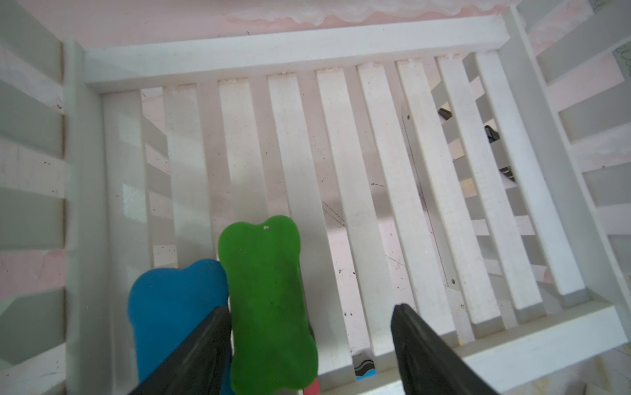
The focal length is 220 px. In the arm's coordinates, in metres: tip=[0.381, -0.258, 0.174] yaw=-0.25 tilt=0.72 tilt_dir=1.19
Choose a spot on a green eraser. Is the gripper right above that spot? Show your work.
Green eraser: pixel (274, 361)
Spot straight below the gripper: (310, 315)
Offset right in the image ≈ -0.015 m
Offset up in the image ≈ -0.016 m
Image right, in the arm's axes = (cos(yaw), sin(yaw)) = (cos(-0.25), sin(-0.25)) = (0.969, -0.247)
Image up, in the arm's axes = (-sin(yaw), cos(yaw)) = (0.247, 0.969)
Move = offset right × image right + offset up × image up = -0.015 × (0.969, -0.247) + (-0.016) × (0.247, 0.969) = (-0.018, -0.012) m
Goal = tip + move = (0.381, -0.258) + (-0.018, -0.012) = (0.363, -0.270) m
Distance to move = √((-0.018)² + (-0.012)²) = 0.022 m
Lined up (within 0.02 m)? 0.022 ≥ 0.02, so no
